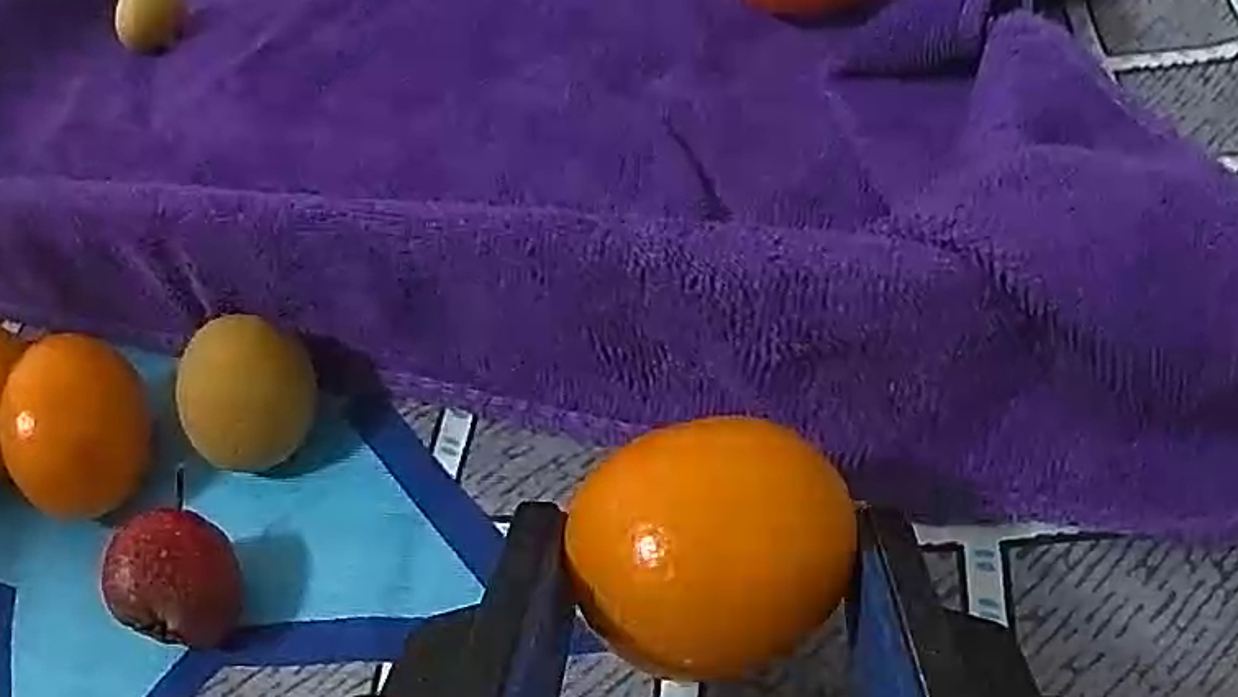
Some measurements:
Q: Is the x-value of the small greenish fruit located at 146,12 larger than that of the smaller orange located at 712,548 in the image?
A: no
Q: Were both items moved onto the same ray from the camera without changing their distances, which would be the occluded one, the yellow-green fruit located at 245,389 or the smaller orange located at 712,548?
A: the yellow-green fruit
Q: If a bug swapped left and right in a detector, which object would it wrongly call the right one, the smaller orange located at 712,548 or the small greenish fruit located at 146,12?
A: the small greenish fruit
